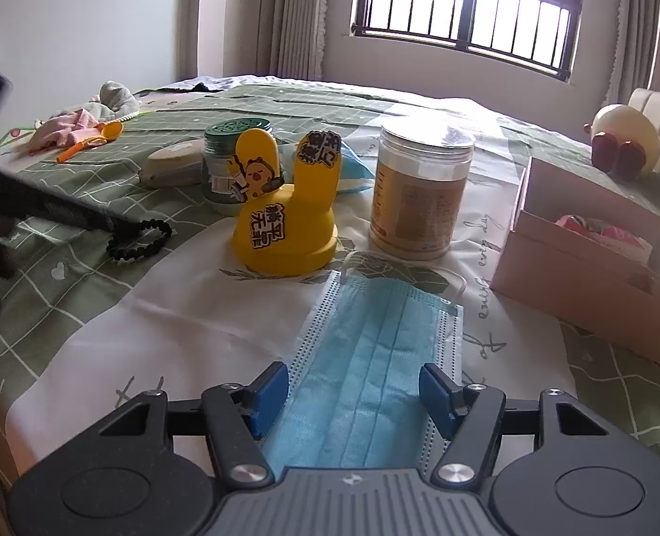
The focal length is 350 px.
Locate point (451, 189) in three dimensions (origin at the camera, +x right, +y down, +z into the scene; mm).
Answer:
(90, -60, 247)

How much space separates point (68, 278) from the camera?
221 mm

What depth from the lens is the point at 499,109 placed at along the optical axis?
5.898ft

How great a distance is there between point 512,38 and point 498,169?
6.004 feet

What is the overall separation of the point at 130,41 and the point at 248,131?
158.8 cm

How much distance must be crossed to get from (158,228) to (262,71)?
7.394 ft

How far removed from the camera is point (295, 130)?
585mm

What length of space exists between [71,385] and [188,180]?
257 millimetres

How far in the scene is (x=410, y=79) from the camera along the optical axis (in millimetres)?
1919

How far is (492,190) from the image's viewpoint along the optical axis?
40.5 centimetres

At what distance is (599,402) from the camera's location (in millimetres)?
157

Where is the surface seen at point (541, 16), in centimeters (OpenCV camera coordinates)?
(121.6, -154.2, 141.6)

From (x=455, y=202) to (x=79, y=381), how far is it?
0.28 meters

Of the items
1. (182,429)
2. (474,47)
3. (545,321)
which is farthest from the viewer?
(474,47)

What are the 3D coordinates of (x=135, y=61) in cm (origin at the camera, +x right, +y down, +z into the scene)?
(-92.1, -97.4, 125.9)

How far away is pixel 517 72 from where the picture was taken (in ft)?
5.36

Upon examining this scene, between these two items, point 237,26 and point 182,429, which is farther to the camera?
point 237,26

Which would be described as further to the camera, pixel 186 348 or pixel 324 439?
pixel 186 348

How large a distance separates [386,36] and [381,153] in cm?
213.7

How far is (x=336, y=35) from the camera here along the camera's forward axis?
1.92m

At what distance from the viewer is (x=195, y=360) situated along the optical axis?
17.5cm

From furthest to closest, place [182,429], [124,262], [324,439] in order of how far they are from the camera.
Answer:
[124,262], [324,439], [182,429]

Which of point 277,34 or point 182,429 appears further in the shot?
point 277,34
